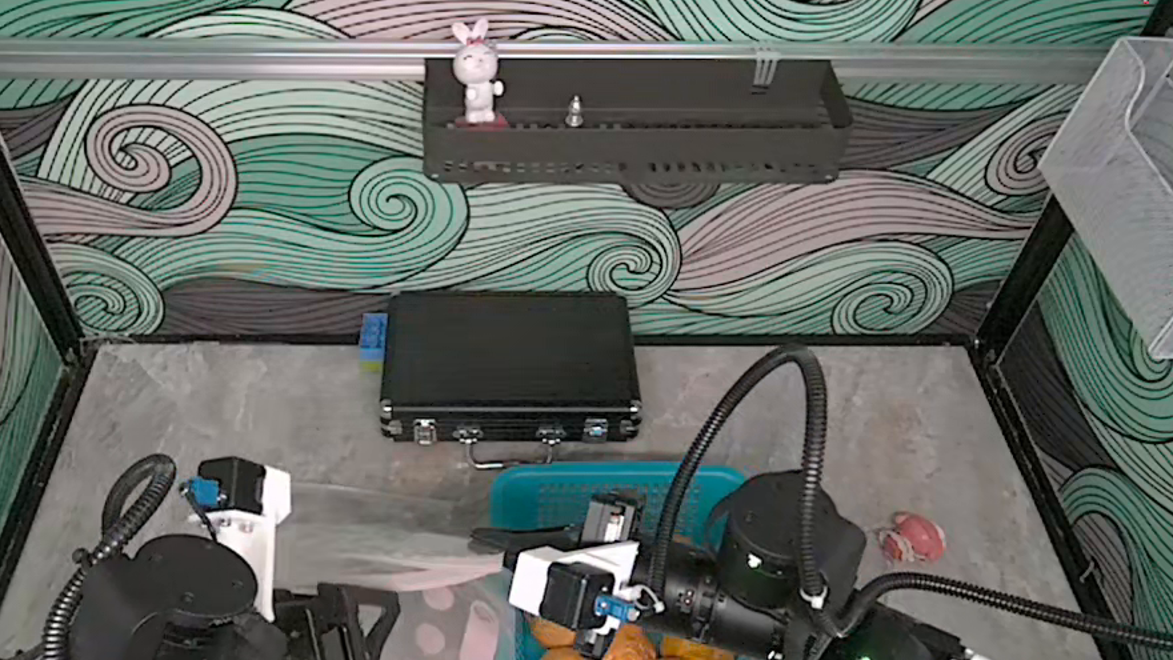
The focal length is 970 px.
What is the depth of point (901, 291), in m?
1.23
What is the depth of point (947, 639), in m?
0.53
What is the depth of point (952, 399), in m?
1.19
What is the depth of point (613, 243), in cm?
117.5
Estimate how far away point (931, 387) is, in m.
1.20
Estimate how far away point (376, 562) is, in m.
0.63
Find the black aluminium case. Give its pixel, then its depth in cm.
(440, 348), 116.6 cm
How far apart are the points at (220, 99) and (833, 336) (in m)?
0.81
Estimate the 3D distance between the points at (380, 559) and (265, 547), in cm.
10.3
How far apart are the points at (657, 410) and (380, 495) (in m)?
0.35
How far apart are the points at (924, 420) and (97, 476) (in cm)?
97.3
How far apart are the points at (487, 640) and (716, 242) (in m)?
0.64
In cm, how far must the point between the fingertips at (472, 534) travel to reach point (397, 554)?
5.0
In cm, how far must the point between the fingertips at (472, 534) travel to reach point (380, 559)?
6.2
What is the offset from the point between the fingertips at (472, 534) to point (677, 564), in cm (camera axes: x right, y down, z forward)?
12.3, 1.2, -5.1
